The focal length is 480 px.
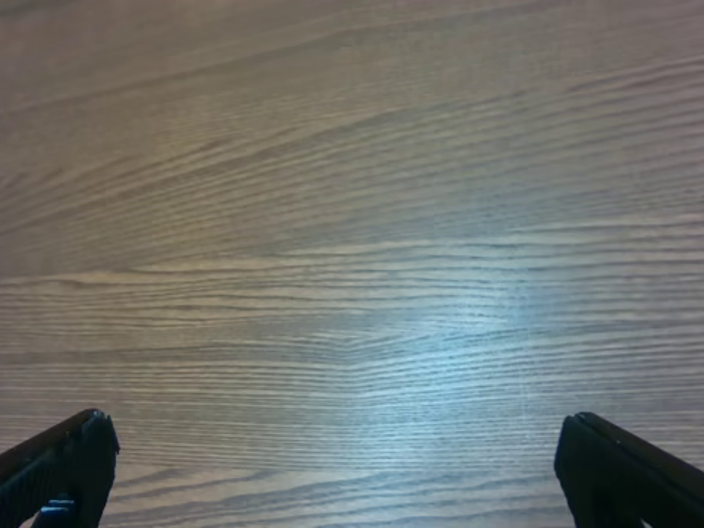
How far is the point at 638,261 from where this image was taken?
0.319m

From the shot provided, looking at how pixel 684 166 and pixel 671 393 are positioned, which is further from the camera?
pixel 684 166

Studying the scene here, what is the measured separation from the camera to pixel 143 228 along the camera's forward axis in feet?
1.403

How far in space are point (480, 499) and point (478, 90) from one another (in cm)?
30.5

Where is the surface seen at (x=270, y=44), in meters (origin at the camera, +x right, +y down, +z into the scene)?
(-0.081, -0.217, 0.467)

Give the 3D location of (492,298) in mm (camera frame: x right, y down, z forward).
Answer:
(97, 24, 334)

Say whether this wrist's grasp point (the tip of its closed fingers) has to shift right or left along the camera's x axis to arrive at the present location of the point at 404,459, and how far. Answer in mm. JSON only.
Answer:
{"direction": "right", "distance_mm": 37}

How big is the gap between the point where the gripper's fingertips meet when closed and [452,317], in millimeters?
252

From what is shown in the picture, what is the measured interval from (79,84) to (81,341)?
0.984ft

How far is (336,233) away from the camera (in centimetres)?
37.9

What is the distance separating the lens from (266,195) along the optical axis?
40.7cm

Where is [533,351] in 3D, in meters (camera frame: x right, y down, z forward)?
(0.119, 0.057, 0.316)

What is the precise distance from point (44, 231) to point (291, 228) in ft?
0.857

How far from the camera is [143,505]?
0.342 meters

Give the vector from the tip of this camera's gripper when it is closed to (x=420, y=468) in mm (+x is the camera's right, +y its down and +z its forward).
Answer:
(47, 97, 213)

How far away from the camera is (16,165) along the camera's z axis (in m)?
0.498

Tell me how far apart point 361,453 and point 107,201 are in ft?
1.088

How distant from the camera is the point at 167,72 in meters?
0.489

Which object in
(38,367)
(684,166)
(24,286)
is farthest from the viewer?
(24,286)

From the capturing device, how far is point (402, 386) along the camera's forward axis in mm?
328

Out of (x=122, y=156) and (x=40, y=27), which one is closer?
(x=122, y=156)

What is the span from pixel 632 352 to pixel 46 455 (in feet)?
1.056

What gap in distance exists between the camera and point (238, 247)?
39.6cm

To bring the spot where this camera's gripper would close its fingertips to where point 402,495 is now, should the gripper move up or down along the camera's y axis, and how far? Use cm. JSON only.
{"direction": "down", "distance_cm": 11.3}

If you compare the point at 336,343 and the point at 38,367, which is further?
the point at 38,367

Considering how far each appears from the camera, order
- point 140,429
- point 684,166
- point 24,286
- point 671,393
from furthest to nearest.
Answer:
1. point 24,286
2. point 140,429
3. point 684,166
4. point 671,393

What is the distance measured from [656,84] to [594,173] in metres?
0.086
